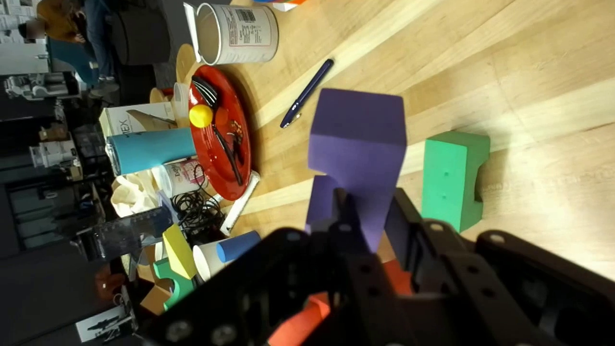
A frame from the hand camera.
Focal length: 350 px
### In this picture, how far from the camera is the worktop at 552,96? Use cm. Digits only.
24.5

### In this picture, how far from the camera is the purple block at 360,154? Use cm. Digits only.
14.7

### In this picture, how far from the camera is the green block at 444,185? Use cm. Digits only.
28.6

### In this picture, how far from the camera is the surface at 203,19? Use cm. Digits only.
46.0

### In this picture, how far from the camera is the surface at 113,295? Use cm. Digits only.
541.7

### In this picture, how far from the camera is the surface at 417,153? Use cm. Digits only.
34.1

### how far away is the surface at 385,50 from the camera in this shot
Use cm. Digits only.
34.6

### how far away is the surface at 445,74 from the camera in this shot
Use cm. Digits only.
30.2

